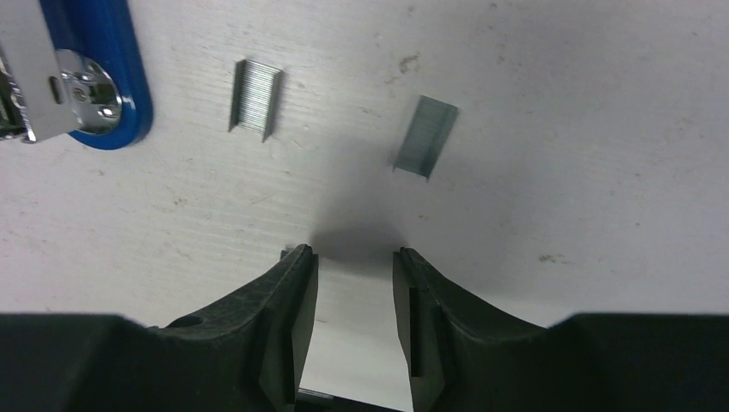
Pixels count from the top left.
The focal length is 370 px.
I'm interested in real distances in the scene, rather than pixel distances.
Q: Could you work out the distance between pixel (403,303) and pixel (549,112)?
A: 3.0 inches
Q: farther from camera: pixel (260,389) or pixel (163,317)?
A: pixel (163,317)
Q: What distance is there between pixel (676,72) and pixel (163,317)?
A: 9.1 inches
